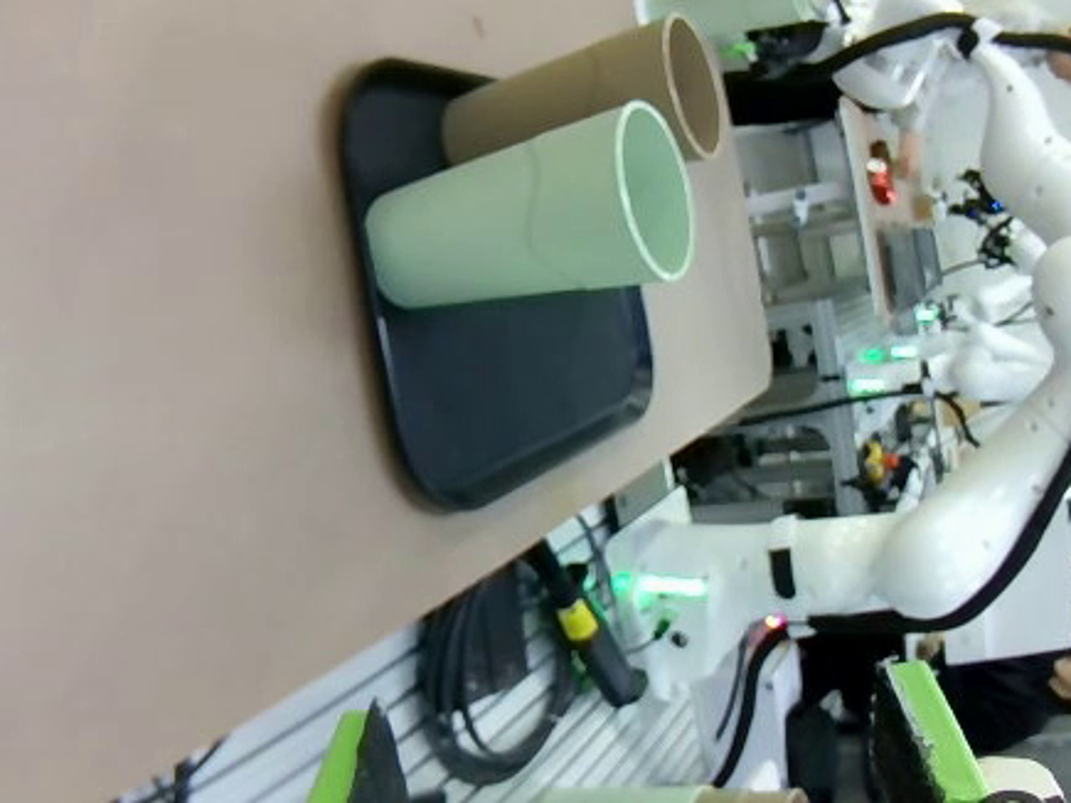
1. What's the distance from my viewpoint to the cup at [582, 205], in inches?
I'd estimate 15.5 inches.
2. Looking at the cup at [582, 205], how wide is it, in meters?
That'd be about 0.071 meters.
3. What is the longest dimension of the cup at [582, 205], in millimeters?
I'd guess 168 millimeters.
